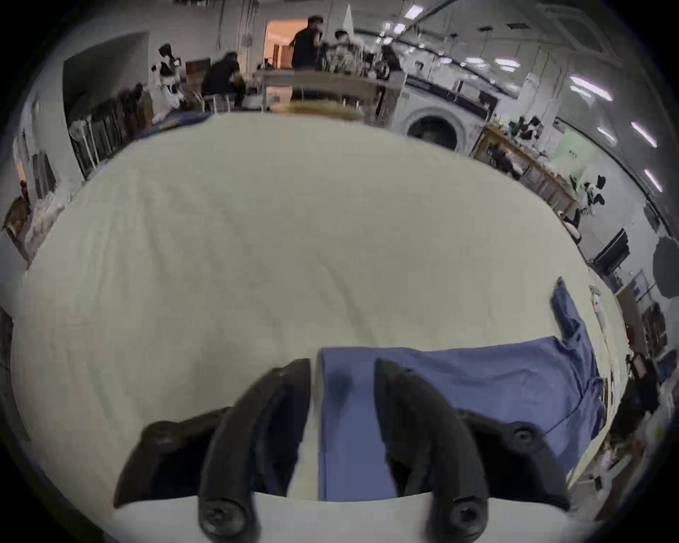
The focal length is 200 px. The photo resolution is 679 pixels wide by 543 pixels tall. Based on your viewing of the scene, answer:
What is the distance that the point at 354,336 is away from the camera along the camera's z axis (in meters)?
0.169

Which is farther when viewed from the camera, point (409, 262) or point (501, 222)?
point (501, 222)

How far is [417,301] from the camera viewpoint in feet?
0.668

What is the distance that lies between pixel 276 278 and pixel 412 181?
0.332 meters

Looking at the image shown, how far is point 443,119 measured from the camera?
2.891ft

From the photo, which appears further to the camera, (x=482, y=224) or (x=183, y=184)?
(x=482, y=224)

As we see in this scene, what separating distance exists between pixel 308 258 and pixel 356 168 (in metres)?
0.236

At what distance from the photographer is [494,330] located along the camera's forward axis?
0.201 meters

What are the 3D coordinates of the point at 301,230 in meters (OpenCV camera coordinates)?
(-0.045, -0.048, 0.227)

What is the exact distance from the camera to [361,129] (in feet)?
1.773

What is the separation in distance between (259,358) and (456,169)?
662mm

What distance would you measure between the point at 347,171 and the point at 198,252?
0.275 m

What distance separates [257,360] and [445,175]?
550 millimetres

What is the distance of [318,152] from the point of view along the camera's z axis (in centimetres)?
36.4

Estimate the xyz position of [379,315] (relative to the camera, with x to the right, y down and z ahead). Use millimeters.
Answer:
(38, 41, 186)

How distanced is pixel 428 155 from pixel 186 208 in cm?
62.3

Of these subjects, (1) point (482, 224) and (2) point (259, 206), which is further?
(1) point (482, 224)

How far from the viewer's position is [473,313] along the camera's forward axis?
209 mm

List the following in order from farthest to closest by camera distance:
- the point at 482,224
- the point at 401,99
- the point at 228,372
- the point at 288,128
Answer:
the point at 401,99 → the point at 288,128 → the point at 482,224 → the point at 228,372

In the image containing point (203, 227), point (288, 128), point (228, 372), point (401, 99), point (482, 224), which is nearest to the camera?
point (228, 372)

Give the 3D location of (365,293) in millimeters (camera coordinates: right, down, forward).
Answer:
(25, 21, 197)

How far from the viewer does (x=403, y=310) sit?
7.66 inches

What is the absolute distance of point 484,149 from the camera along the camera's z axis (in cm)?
101.0
